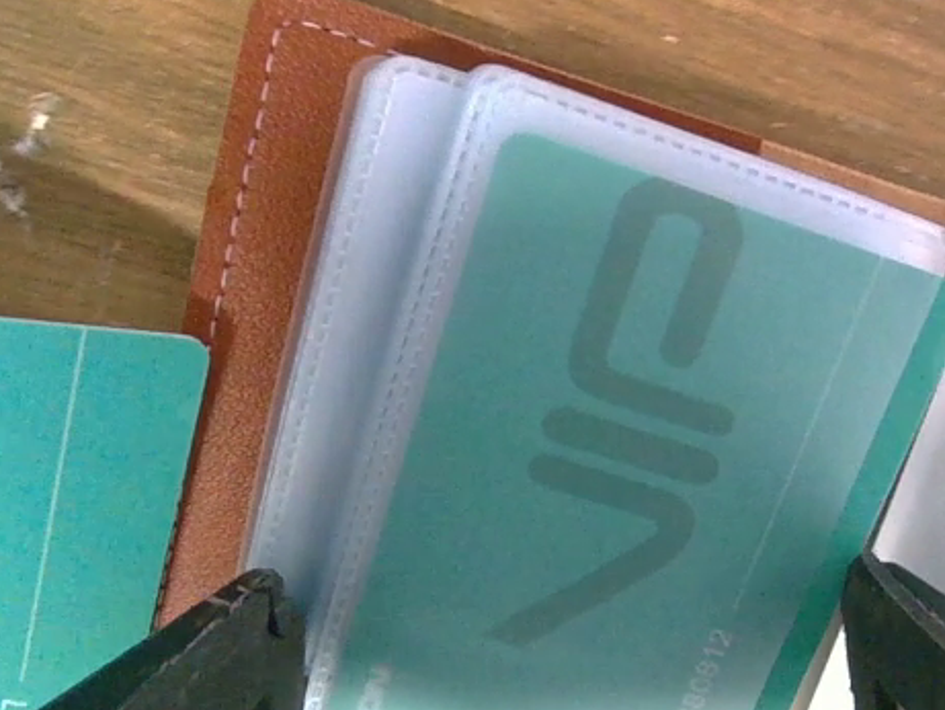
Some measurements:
**How far left/right must the TCP travel to sit in line with the teal credit card located at <679, 386>? (Unit: inches)**
right 0.4 inches

**In the gripper's own coordinates, how far up or down is the teal credit card located at <679, 386> from its approach axis? (Unit: inches)**
up 1.1 inches

**How far does the hand have to reach forward to get level with the teal credit card located at <679, 386>? (Unit: inches)**
approximately 0.2 inches

